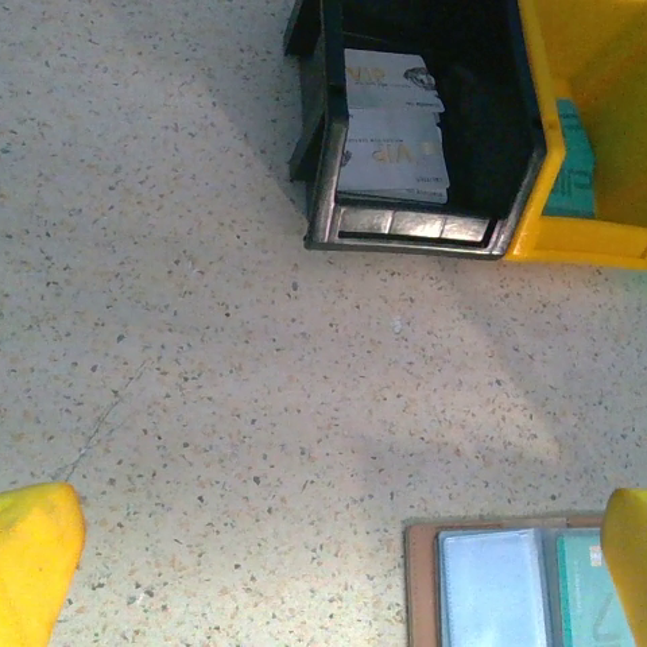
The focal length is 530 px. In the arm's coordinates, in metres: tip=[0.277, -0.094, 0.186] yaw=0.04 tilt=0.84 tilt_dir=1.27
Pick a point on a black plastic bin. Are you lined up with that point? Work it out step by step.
Black plastic bin: at (469, 41)
Where the gripper would land if lowered vertically: (215, 498)
Offset right in the picture ≈ 0.133 m
Offset up in the picture ≈ 0.275 m
Picture right, in the arm's axes = (cos(yaw), sin(yaw)) = (cos(0.04), sin(0.04)) = (0.999, 0.040)
Picture up, in the arm's axes = (-sin(yaw), cos(yaw)) = (-0.040, 0.999)
Move = offset right · picture right + offset up · picture up = 0.133 · (0.999, 0.040) + 0.275 · (-0.040, 0.999) = (0.122, 0.280) m
New position = tip + move = (0.277, -0.094) + (0.122, 0.280) = (0.399, 0.186) m
Length of the move = √(0.122² + 0.280²) = 0.305 m
Lined up (within 0.02 m)? 0.305 ≥ 0.02, so no
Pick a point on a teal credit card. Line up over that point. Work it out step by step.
Teal credit card: at (592, 613)
Where the gripper would land if lowered vertically: (215, 498)
Offset right in the picture ≈ 0.207 m
Offset up in the picture ≈ -0.061 m
Picture right, in the arm's axes = (cos(yaw), sin(yaw)) = (cos(0.04), sin(0.04)) = (0.999, 0.040)
Picture up, in the arm's axes = (-sin(yaw), cos(yaw)) = (-0.040, 0.999)
Move = offset right · picture right + offset up · picture up = 0.207 · (0.999, 0.040) + (-0.061) · (-0.040, 0.999) = (0.209, -0.053) m
New position = tip + move = (0.277, -0.094) + (0.209, -0.053) = (0.486, -0.147) m
Length of the move = √(0.209² + (-0.053)²) = 0.216 m
Lined up to begin with (within 0.02 m)? 0.216 ≥ 0.02, so no
